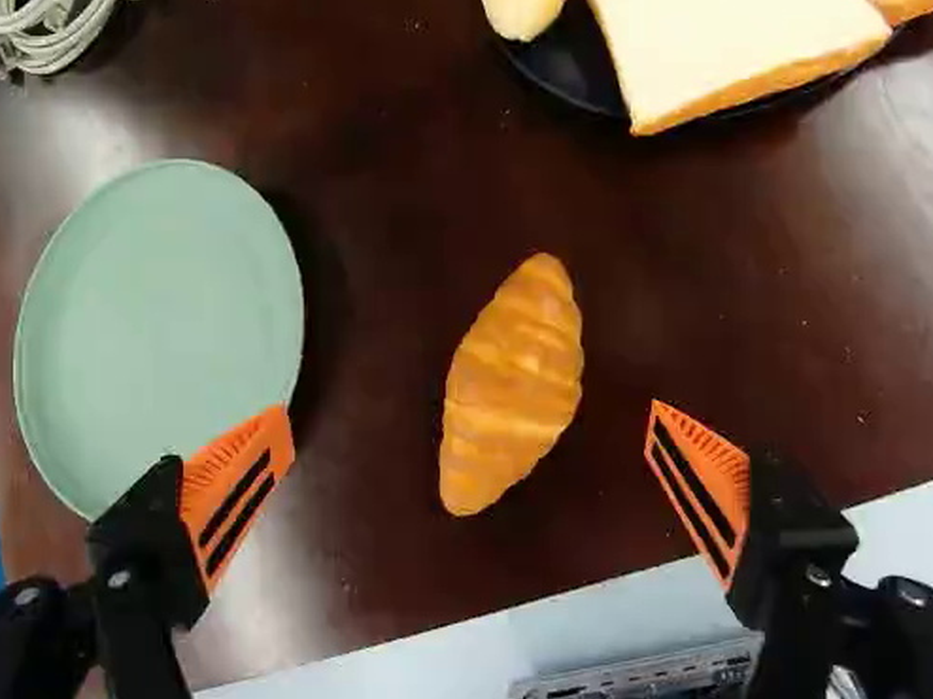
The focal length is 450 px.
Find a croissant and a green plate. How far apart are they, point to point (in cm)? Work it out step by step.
Croissant: pixel (514, 384), depth ~ 21.4 cm
Green plate: pixel (163, 337), depth ~ 32.2 cm
Offset across the image ~ 24.1 cm
Depth offset = 32.2 - 21.4 = 10.8 cm
Distance = sqrt(offset across the image**2 + depth offset**2) = sqrt(24.1**2 + 10.8**2) = 26.4 cm
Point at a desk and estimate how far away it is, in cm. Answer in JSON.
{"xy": [410, 579], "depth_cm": 26.1}
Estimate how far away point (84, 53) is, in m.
0.395
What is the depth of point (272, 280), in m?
0.296
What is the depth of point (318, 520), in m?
0.280
